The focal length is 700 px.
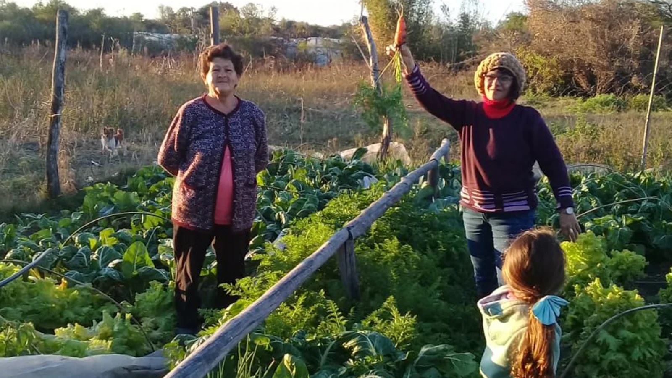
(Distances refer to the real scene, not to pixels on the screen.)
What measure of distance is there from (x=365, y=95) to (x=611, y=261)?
16.1 feet

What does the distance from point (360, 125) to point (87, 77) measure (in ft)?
18.4

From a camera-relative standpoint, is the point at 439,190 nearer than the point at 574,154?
Yes

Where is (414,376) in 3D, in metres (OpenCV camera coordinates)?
(0.34, 0.81, 3.03)

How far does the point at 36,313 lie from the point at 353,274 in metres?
1.92

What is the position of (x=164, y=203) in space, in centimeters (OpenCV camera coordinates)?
(-165, 14, 677)

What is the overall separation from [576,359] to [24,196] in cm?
659

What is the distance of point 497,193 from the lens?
369cm

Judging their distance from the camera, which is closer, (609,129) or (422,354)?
(422,354)

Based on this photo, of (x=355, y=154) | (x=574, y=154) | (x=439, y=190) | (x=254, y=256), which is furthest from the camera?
(x=574, y=154)

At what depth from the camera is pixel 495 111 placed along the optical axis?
368 cm

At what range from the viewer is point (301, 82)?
59.4 feet

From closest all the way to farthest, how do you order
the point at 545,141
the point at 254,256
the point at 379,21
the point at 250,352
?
1. the point at 250,352
2. the point at 545,141
3. the point at 254,256
4. the point at 379,21

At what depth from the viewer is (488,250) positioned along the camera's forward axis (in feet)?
12.9

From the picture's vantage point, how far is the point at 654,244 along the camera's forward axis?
5832 mm

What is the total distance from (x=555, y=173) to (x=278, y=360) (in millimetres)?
1726

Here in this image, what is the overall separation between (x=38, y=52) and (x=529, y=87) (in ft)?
42.9

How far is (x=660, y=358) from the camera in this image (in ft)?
12.1

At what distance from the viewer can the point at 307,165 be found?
811cm

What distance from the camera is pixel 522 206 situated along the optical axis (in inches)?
145

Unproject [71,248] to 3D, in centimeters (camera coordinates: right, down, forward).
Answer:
(-201, 46, 535)

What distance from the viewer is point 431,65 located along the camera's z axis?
2234cm

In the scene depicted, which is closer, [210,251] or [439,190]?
[210,251]
